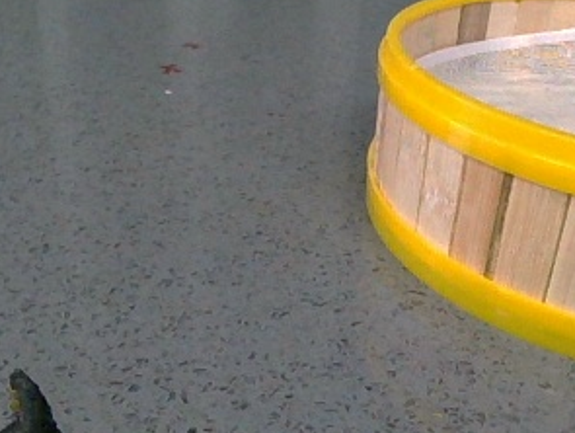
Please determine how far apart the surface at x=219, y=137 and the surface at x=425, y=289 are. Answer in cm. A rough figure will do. approximately 15 cm
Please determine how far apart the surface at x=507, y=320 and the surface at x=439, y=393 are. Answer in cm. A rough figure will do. approximately 4 cm
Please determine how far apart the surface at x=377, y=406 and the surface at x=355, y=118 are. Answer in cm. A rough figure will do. approximately 22 cm
